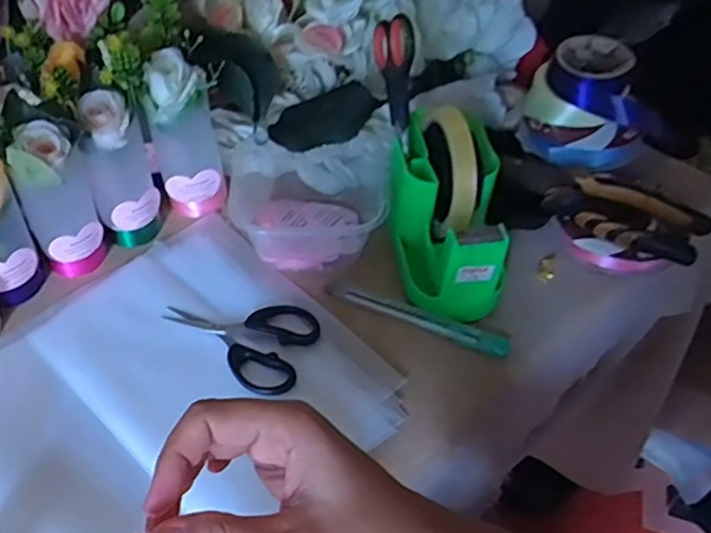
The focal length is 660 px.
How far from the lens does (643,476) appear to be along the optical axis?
1031mm

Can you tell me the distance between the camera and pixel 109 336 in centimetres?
47.3

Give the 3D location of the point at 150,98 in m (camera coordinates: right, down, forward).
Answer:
(-0.155, -0.126, 0.490)

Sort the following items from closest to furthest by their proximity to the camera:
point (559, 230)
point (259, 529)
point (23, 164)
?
1. point (259, 529)
2. point (23, 164)
3. point (559, 230)

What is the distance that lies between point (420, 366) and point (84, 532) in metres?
0.249

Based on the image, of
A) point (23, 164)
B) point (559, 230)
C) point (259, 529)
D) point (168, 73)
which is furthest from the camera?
point (559, 230)

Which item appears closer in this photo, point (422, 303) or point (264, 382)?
point (264, 382)

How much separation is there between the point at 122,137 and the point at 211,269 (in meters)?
0.122

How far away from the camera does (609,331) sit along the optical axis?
586mm

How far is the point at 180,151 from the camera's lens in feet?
1.748

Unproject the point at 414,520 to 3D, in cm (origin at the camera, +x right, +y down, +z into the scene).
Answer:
(2.3, 10.2, 26.5)

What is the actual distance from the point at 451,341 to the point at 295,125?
20.8 cm

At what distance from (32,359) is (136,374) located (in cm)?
8.2

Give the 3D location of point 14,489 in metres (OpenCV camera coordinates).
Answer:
(-0.220, 0.144, 0.385)

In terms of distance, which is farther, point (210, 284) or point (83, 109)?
point (210, 284)

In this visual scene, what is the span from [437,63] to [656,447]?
69.4 cm

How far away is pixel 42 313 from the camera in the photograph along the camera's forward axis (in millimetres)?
484

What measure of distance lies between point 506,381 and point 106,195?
33.5 cm

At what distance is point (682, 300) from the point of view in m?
0.632

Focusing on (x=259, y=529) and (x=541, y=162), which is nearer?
(x=259, y=529)

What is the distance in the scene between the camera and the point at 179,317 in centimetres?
48.5

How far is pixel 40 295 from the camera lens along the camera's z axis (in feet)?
1.638

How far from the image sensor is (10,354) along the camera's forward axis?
455 millimetres
